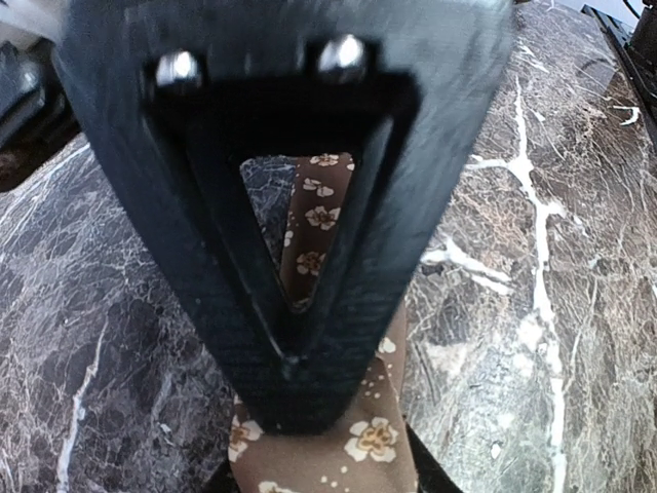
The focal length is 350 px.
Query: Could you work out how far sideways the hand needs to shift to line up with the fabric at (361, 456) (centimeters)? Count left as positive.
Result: -0.6
